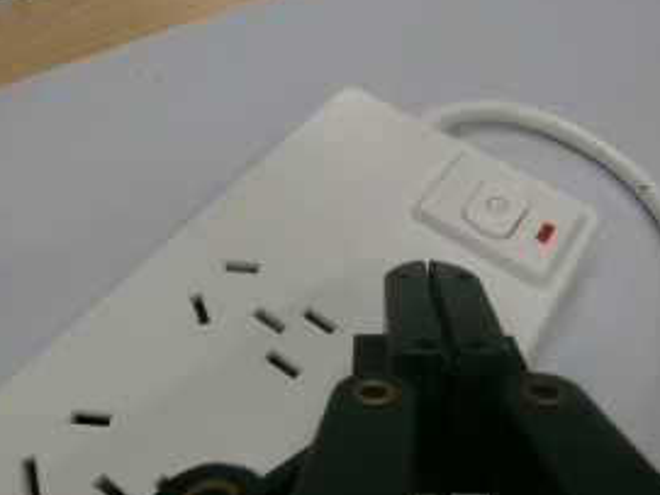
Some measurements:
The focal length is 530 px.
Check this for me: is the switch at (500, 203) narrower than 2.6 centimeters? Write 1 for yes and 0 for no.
1
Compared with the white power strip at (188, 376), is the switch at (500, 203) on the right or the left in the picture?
right
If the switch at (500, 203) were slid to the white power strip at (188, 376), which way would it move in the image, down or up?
down
